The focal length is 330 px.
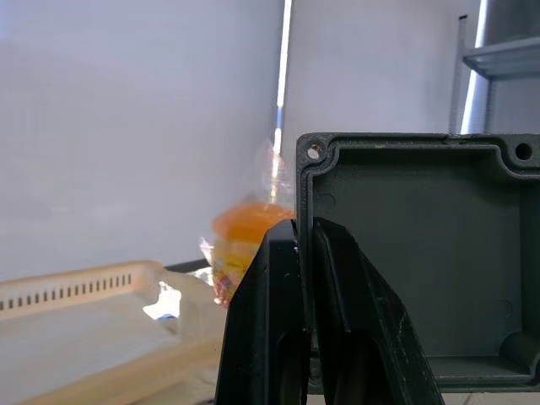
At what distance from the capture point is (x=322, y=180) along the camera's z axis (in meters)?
0.104

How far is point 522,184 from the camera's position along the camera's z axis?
10.1 cm

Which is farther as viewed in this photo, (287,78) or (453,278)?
(287,78)

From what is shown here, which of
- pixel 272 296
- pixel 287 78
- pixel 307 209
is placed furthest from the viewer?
pixel 287 78

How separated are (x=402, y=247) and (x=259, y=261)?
0.170ft

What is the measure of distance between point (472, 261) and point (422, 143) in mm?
42

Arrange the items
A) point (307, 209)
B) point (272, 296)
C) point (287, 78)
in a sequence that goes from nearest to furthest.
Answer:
1. point (272, 296)
2. point (307, 209)
3. point (287, 78)

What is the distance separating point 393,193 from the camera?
0.344 ft

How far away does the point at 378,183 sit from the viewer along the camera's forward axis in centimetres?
10.5

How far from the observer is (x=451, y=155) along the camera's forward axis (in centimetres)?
9.9

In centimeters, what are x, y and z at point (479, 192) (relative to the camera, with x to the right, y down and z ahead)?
(6.6, -0.3, 10.4)

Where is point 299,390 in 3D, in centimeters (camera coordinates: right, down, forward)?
(0.6, 3.6, 6.4)

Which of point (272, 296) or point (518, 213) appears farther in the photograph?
point (518, 213)

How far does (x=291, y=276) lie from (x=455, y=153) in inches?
2.56

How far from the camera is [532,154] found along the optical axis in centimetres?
9.3

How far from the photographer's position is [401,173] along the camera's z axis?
104 millimetres

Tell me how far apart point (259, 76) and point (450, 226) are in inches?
32.86

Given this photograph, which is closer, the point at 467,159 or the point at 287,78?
the point at 467,159

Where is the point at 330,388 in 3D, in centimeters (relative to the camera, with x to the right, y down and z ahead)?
(1.2, 3.8, 6.7)

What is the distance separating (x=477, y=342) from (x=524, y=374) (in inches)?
0.51

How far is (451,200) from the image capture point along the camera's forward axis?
104 mm

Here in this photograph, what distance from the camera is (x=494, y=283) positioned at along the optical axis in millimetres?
103

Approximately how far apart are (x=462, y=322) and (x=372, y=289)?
0.190 feet
